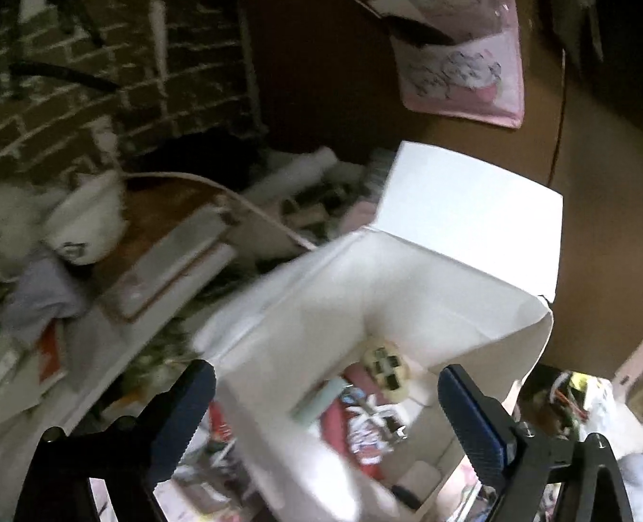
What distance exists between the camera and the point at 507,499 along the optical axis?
3.6 cm

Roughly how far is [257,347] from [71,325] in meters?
0.26

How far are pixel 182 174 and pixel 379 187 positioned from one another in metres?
0.29

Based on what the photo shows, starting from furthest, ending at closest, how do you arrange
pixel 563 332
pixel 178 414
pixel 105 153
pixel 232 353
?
pixel 563 332 → pixel 105 153 → pixel 232 353 → pixel 178 414

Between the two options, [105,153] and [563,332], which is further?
[563,332]

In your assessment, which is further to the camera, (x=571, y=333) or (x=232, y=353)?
(x=571, y=333)

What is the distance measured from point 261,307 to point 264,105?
1.940 feet

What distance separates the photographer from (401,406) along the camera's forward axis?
24.7 cm

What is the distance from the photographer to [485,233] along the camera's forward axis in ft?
0.57

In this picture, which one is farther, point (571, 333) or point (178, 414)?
point (571, 333)

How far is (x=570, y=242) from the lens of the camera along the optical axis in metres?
0.36

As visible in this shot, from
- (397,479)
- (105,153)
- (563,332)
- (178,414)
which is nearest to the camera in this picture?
(178,414)

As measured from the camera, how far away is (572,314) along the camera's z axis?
0.42 m

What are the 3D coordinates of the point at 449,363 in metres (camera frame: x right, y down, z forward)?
(0.123, 0.096, 0.249)

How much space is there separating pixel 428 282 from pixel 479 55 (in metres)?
0.30

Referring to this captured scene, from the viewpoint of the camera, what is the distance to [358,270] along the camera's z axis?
0.23 metres

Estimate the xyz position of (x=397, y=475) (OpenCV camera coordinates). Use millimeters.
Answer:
(65, 180, 194)

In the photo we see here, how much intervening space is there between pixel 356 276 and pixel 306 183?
0.25 meters

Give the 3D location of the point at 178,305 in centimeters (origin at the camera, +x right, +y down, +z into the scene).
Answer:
(-14.1, 4.2, 26.2)

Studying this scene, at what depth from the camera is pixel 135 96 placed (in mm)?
420

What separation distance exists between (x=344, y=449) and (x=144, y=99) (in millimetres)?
647

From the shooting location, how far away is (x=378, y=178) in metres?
0.47

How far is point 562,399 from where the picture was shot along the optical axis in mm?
584
